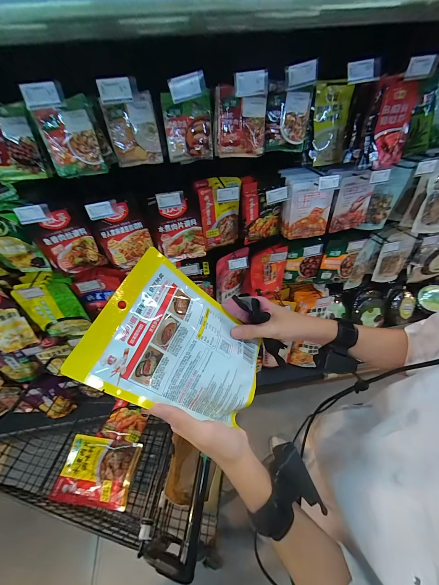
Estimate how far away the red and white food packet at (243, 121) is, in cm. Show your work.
Opposite edges: (233, 86), (233, 157)
Physical size ≈ 19.5 cm
Size in pixels = 157 - 86 = 71 px
Focal length ≈ 240 px
Distance from the camera = focal length · physical size / size in pixels = 240 · 19.5 / 71 = 65.9 cm
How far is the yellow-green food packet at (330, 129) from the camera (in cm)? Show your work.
Opposite edges: (336, 83), (324, 166)
Physical size ≈ 25.8 cm
Size in pixels = √((336 - 324)² + (166 - 83)²) = 84 px
Distance from the camera = focal length · physical size / size in pixels = 240 · 25.8 / 84 = 73.7 cm
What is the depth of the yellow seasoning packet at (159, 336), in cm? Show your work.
Opposite edges: (107, 303), (248, 406)
Physical size ≈ 22.8 cm
Size in pixels = √((248 - 107)² + (406 - 303)²) = 175 px
Distance from the camera = focal length · physical size / size in pixels = 240 · 22.8 / 175 = 31.3 cm
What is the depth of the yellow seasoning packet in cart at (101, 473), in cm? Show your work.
Opposite edges: (49, 499), (141, 444)
Physical size ≈ 33.0 cm
Size in pixels = √((141 - 49)² + (499 - 444)²) = 107 px
Distance from the camera = focal length · physical size / size in pixels = 240 · 33.0 / 107 = 74.0 cm
